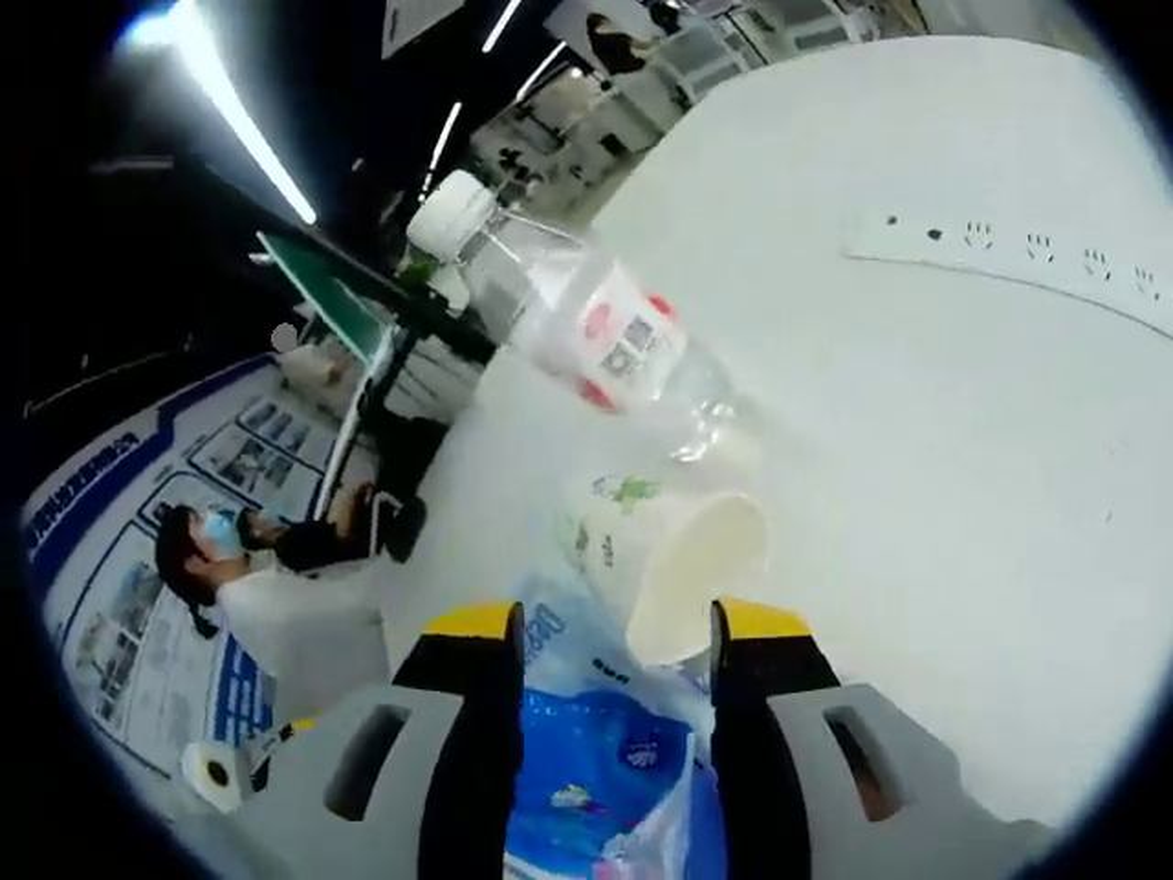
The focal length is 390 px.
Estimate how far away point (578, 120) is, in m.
3.399
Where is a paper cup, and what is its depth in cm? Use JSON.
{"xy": [657, 549], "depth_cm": 11.7}
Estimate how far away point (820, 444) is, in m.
0.160
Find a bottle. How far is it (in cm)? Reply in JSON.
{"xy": [556, 297], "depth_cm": 12.7}
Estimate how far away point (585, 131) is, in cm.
344.0
